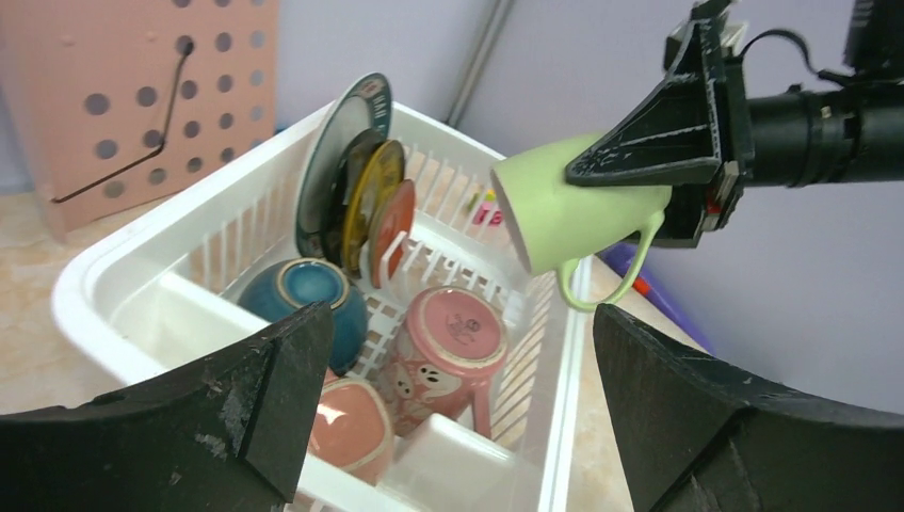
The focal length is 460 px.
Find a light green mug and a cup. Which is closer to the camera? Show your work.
Light green mug: pixel (566, 219), depth ≈ 27.7 cm
Cup: pixel (450, 346), depth ≈ 34.3 cm
Depths: 27.7 < 34.3
Closer: light green mug
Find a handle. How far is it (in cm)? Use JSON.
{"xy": [566, 269], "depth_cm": 29.8}
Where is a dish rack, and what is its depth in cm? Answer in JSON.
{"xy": [148, 314], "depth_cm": 30.7}
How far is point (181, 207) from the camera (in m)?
0.311
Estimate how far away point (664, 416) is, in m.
0.096
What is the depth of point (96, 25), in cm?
36.4
